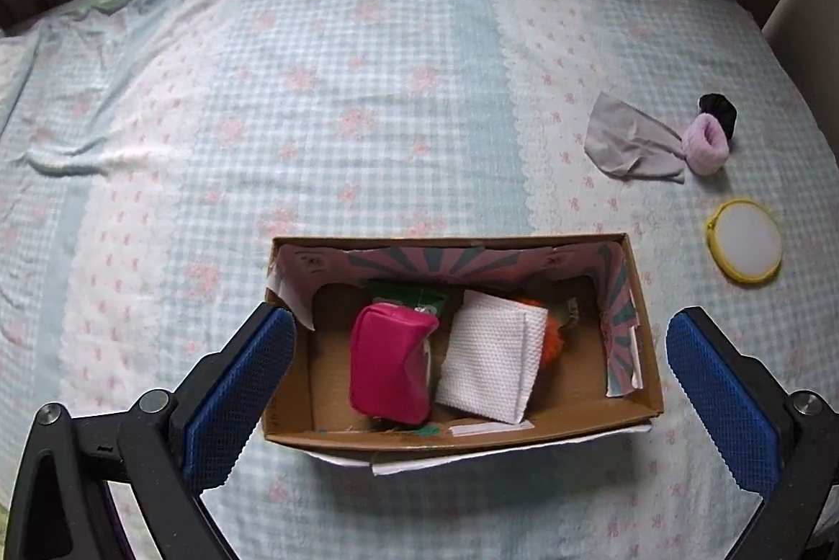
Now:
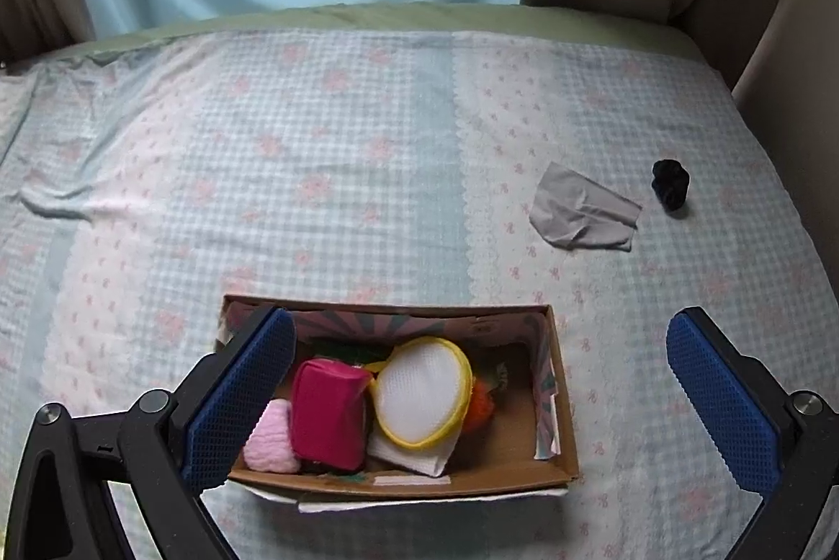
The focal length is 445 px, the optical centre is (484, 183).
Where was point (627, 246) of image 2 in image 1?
[680, 178]
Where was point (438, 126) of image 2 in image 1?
[483, 55]
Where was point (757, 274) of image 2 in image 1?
[800, 212]
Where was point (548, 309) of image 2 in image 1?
[624, 237]
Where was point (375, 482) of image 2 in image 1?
[452, 433]
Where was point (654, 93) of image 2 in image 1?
[693, 29]
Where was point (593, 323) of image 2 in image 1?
[652, 256]
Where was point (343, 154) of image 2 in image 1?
[385, 85]
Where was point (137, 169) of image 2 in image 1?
[155, 114]
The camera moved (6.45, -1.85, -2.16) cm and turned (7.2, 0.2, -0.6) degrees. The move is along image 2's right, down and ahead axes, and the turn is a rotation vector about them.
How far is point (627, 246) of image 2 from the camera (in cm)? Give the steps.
In image 1: (680, 178)
Lens distortion: too large to triangulate
Estimated depth ≈ 55.0 cm
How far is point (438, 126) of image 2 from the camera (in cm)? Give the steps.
In image 1: (483, 55)
Lens distortion: small
With the camera's turn undone = (483, 55) rotated by (-7.2, -0.2, 0.6) degrees = (483, 114)
Shift in x = 483 - 438 = 45 px
Pixels from centre = 483 - 484 = -1 px
Depth = (focal length * move right - pixels from centre * move ahead) / shift = (445 * 6.45 - (-1) * (-2.16)) / 45 = (2870.25 - 2.16) / 45 = 2868.09 / 45 = 63.7 cm
